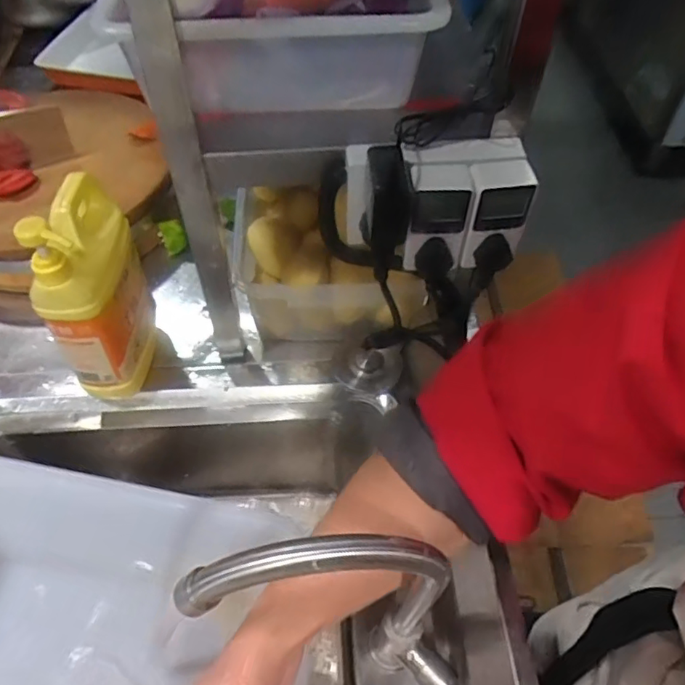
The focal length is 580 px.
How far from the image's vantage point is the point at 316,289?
651 mm

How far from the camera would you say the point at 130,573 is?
56.1cm

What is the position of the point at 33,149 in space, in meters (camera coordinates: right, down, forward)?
(-0.449, -0.280, 0.827)

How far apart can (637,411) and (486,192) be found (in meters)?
0.226

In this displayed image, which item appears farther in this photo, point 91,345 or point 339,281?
point 339,281

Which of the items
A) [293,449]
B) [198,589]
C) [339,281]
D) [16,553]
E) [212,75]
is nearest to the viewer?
[198,589]

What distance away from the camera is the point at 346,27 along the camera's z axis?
432 millimetres

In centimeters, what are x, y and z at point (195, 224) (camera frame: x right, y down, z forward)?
(-14.1, -11.2, 54.8)

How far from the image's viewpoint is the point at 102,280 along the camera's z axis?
569 mm

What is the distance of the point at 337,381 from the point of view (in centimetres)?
70.0

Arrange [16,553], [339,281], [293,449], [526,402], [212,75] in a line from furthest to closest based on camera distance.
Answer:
[293,449] > [339,281] > [16,553] > [212,75] > [526,402]

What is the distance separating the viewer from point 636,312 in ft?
0.911

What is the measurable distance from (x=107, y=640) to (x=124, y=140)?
2.220 ft

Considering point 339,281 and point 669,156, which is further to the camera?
point 669,156

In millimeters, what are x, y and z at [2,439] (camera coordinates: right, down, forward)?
(-407, 116, 674)

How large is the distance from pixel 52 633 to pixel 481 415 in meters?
0.441

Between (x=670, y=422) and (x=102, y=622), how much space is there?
511 millimetres

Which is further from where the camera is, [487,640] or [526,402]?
[487,640]

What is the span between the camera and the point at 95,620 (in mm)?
529

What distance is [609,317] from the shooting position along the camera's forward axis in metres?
0.291

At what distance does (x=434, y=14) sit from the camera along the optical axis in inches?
17.37

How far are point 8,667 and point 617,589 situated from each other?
0.577 m

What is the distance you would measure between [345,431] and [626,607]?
1.120 ft
